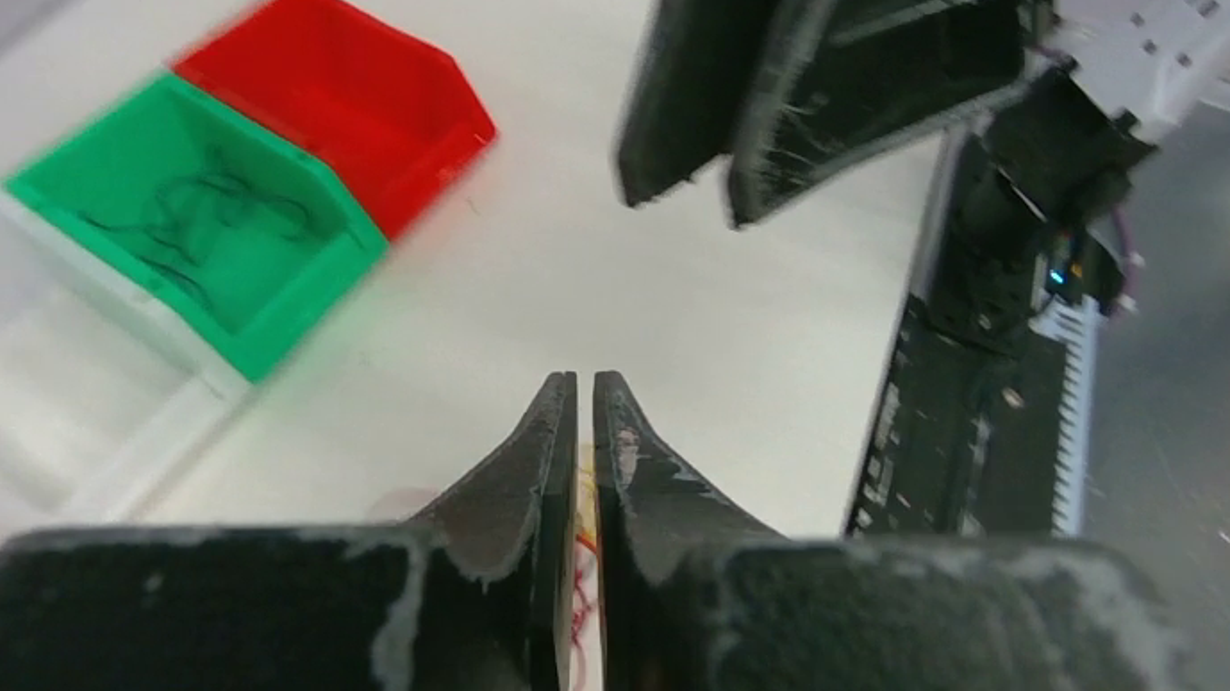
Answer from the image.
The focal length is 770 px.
**Which side of centre would the red box at pixel (347,86) appear on in a copy of this photo wrongly mirrored left-to-right once, left or right?**
right

**Going by the picture, should the red box at pixel (347,86) be shifted left or right to make it less off-centre?**
right

